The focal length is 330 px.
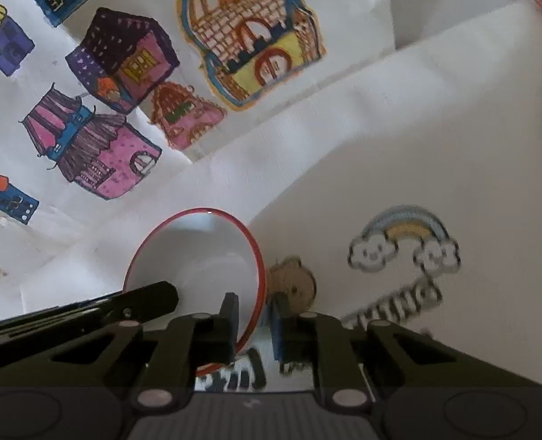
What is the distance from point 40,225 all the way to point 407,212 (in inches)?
12.06

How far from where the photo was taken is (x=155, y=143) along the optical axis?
0.241 m

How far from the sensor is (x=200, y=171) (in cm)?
25.1

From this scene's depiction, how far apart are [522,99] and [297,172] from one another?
0.541ft

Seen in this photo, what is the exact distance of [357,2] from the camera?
18.8cm

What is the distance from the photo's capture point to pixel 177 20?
0.172m

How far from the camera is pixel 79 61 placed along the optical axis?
0.543ft

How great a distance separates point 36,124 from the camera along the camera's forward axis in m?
0.187

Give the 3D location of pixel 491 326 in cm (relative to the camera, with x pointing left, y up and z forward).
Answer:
(-10.5, -5.0, 12.5)

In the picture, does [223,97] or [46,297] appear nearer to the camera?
[223,97]

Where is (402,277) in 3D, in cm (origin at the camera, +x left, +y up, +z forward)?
(-6.6, -2.9, 15.6)

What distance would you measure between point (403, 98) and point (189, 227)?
162mm

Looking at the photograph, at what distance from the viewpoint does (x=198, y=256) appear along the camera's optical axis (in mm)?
176

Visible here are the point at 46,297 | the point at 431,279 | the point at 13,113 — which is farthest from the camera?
the point at 46,297

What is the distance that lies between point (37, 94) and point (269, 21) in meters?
0.163

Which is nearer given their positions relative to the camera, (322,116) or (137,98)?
(137,98)

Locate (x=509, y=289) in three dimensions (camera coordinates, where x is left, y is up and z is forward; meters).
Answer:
(-0.116, -0.033, 0.128)

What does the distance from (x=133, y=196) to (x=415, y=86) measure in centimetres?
24.1

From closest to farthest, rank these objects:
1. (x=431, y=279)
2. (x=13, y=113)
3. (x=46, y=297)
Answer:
(x=431, y=279) → (x=13, y=113) → (x=46, y=297)

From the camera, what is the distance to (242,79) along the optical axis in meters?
0.217

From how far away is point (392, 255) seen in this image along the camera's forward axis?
163 mm

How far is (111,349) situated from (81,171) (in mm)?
213

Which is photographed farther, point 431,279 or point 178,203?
point 178,203
